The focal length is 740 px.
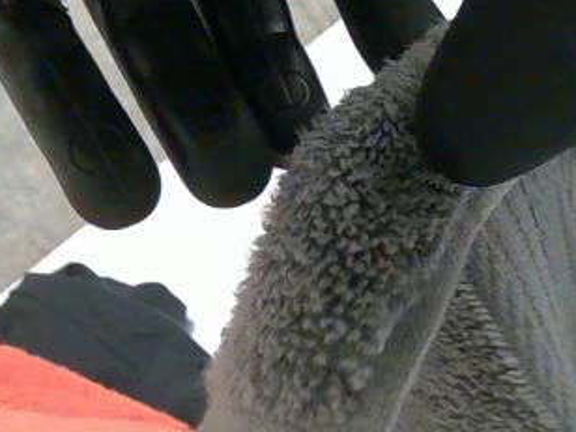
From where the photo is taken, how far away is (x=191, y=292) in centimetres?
45.6

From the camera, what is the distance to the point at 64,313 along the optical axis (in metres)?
0.35

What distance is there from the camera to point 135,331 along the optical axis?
338 mm

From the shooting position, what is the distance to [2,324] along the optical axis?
35.8 cm

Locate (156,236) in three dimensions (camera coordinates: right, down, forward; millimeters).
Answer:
(-100, 16, 561)

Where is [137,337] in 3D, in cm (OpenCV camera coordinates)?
(-6.8, 5.5, 33.6)

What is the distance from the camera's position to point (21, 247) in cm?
66.0

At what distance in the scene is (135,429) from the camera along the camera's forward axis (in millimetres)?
269

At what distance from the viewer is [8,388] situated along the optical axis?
283mm

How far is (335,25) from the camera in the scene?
27.53 inches

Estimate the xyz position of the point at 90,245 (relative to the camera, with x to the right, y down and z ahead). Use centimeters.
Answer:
(-16.7, 2.5, 62.8)

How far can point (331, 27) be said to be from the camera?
0.70 metres
